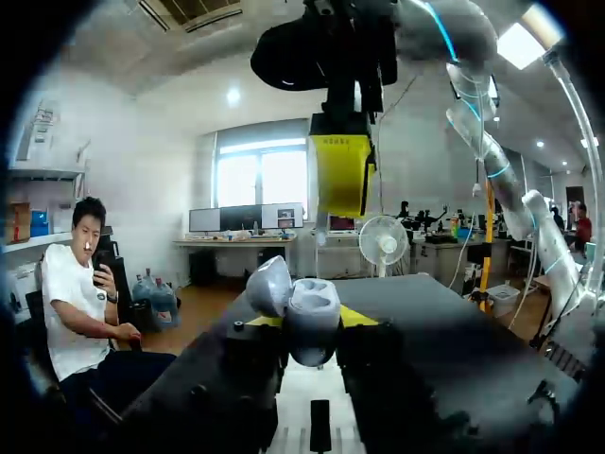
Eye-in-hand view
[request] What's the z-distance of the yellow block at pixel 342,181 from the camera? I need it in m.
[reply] 0.09 m
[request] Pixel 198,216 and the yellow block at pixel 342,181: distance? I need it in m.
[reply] 3.05 m
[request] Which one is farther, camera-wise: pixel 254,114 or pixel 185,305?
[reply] pixel 254,114
